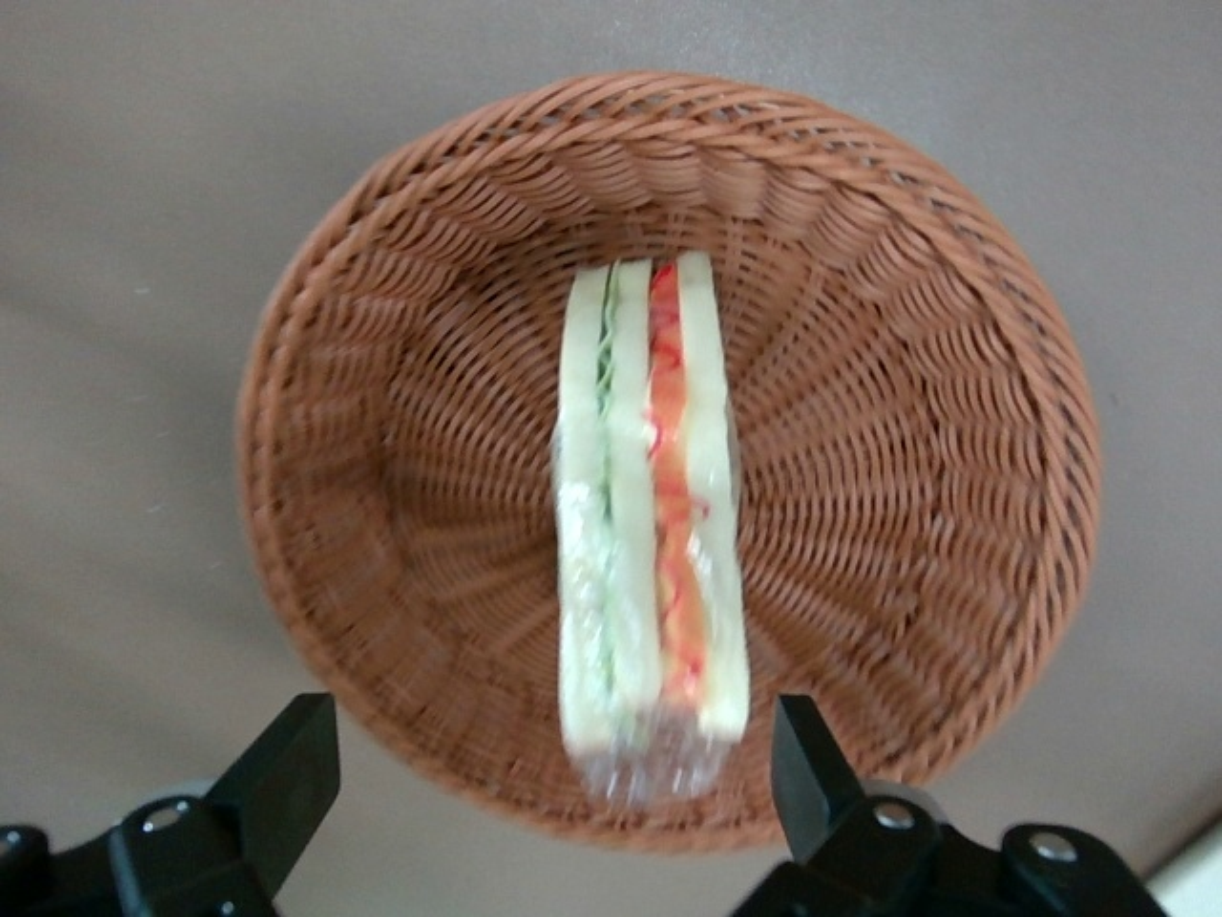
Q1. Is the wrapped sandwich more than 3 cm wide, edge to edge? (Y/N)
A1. Y

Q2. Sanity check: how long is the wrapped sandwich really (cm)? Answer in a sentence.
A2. A ruler laid along the wrapped sandwich would read about 16.5 cm.

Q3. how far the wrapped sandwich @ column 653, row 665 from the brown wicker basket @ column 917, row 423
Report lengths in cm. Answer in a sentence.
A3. The real-world distance between the wrapped sandwich @ column 653, row 665 and the brown wicker basket @ column 917, row 423 is approximately 14.5 cm.

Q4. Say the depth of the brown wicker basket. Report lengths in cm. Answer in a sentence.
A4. From where the picture was taken, the brown wicker basket is about 27.4 cm away.

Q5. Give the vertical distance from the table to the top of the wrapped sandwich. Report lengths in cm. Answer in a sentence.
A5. Measured up from the table, the highest point of the wrapped sandwich is at 12.6 cm.

